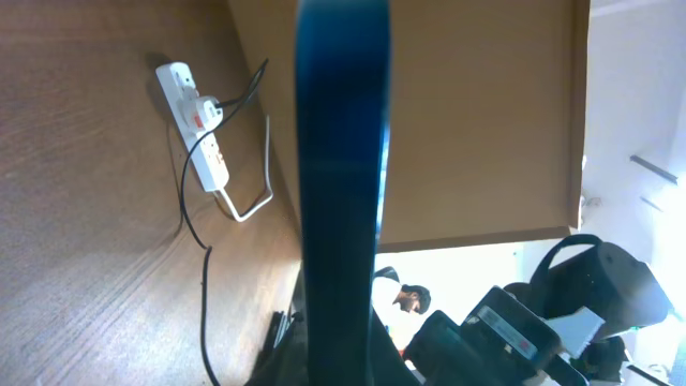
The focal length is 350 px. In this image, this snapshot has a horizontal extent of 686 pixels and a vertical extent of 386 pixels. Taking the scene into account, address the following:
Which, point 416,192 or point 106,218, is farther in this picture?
point 416,192

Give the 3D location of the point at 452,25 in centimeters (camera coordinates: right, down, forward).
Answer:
(25.1, -38.6, 79.4)

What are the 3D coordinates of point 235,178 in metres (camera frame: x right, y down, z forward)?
(-0.218, -0.031, 0.702)

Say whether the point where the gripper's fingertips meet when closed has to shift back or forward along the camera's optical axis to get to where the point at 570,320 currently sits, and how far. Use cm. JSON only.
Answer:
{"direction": "forward", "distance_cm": 12.0}

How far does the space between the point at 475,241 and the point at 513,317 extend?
2.869ft

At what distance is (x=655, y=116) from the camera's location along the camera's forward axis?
2.489 m

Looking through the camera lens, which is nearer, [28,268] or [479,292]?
[28,268]

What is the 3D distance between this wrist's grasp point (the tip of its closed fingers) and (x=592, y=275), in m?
0.220

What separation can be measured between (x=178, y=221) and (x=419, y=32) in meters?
0.660

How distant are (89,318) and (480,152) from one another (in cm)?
86.6

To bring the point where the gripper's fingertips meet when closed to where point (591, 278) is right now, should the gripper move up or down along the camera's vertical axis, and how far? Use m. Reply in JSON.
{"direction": "down", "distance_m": 0.024}

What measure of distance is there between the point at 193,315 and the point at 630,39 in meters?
3.050

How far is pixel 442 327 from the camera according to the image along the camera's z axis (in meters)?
0.237

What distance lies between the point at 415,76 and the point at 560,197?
0.517m

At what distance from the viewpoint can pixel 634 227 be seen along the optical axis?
110.83 inches

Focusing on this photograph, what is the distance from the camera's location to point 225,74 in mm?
744

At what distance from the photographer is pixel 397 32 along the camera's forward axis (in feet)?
2.650

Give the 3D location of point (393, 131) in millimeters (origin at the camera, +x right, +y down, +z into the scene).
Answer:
(130, -161, 900)

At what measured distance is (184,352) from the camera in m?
0.464

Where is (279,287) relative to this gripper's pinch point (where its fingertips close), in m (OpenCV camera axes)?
(-0.153, 0.192, 0.739)

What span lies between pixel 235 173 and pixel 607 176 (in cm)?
301.4

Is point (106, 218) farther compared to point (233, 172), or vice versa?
point (233, 172)

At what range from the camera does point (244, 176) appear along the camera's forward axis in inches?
29.48

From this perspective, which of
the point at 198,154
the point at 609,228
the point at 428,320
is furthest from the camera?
the point at 609,228

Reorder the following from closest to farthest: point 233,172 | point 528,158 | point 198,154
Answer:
point 198,154
point 233,172
point 528,158

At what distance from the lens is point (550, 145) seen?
0.887 metres

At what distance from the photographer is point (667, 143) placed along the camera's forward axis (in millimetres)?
2548
